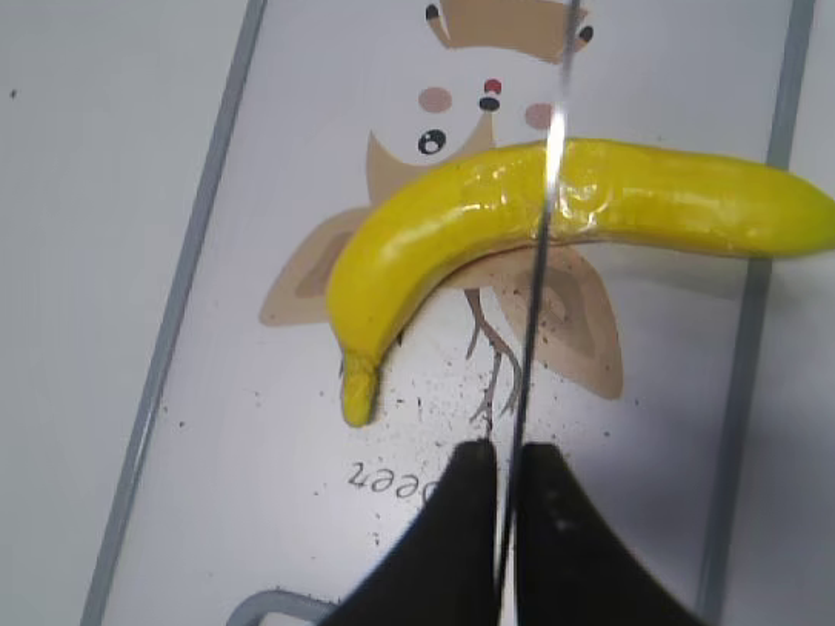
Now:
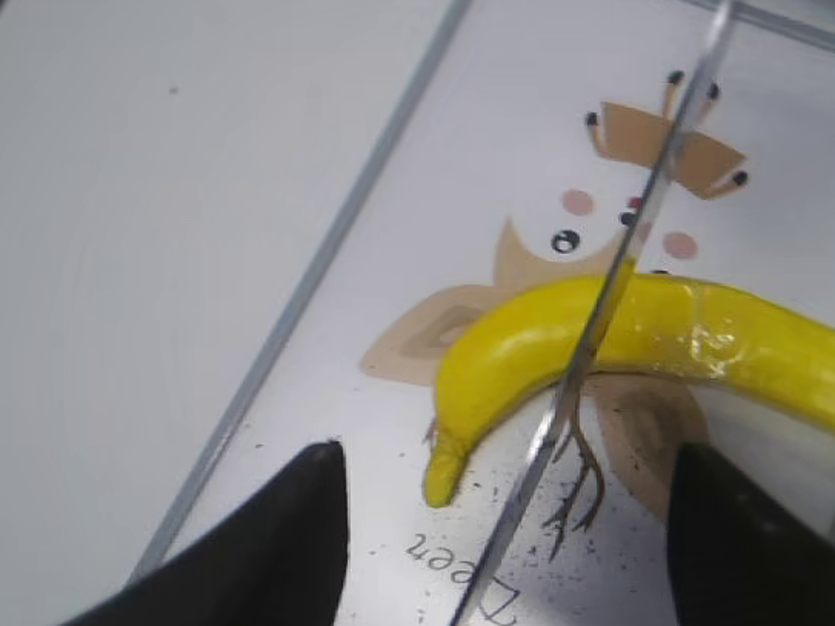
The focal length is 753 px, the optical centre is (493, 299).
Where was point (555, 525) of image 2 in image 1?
[482, 416]
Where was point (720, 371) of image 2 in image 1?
[592, 222]
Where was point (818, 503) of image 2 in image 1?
[721, 324]
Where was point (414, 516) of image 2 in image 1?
[347, 447]
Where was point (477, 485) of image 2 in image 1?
[400, 401]
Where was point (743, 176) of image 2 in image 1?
[589, 30]
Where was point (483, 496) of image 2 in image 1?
[409, 409]
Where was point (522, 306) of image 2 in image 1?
[389, 212]
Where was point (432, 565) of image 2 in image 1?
[376, 488]
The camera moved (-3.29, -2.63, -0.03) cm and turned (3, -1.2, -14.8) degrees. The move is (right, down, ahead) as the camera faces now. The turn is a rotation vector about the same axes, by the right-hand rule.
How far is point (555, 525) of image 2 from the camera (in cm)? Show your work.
Same point in image 1: (482, 416)
Lens distortion: small
With the camera's turn undone = (482, 416) rotated by (-3, 1.2, 14.8) degrees = (463, 451)
Shift in x = 463 - 555 = -92 px
Pixels from centre = 463 - 493 = -30 px
Depth = (focal length * move right - pixels from centre * move ahead) / shift = (753 * (-3.29) - (-30) * (-0.03)) / (-92) = (-2477.37 - 0.9) / (-92) = -2478.27 / (-92) = 26.9 cm
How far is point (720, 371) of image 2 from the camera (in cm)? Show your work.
Same point in image 1: (592, 222)
Lens distortion: small
With the camera's turn undone = (592, 222) rotated by (-3, 1.2, 14.8) degrees = (619, 291)
Shift in x = 619 - 720 = -101 px
Pixels from centre = 619 - 493 = 126 px
Depth = (focal length * move right - pixels from centre * move ahead) / shift = (753 * (-3.29) - 126 * (-0.03)) / (-101) = (-2477.37 - (-3.78)) / (-101) = -2473.59 / (-101) = 24.5 cm
